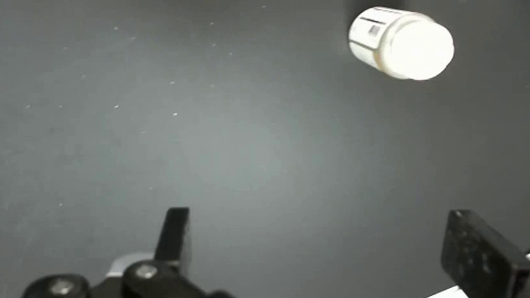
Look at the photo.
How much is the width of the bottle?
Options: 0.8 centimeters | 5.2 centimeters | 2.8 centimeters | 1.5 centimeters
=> 5.2 centimeters
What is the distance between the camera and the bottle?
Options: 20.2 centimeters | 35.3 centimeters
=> 35.3 centimeters
